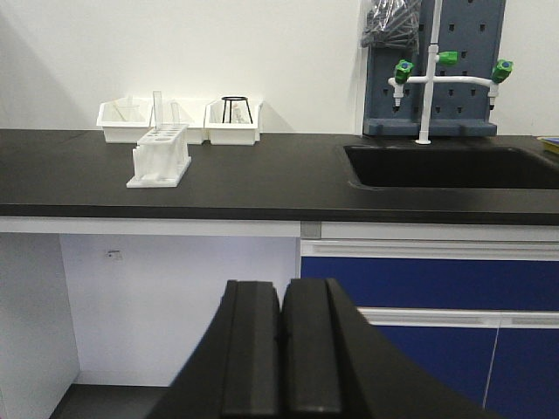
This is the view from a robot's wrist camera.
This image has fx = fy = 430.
Prompt: Is the camera more than 58 cm away from the spot at pixel [50, 301]?
Response: Yes

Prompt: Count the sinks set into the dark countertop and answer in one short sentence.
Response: There is one sink.

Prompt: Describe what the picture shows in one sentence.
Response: A dark gripper points toward a lab bench with a black countertop, white racks and trays, a sink with a white and green tap, and blue cabinet fronts below.

Prompt: Is it the case that the spot at pixel [392, 394] lies farther from the camera than the spot at [158, 110]?
Response: No

Prompt: What distance separates the spot at pixel [459, 121] from the camera in centimetres?
Response: 140.2 cm

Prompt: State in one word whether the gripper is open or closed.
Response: Closed

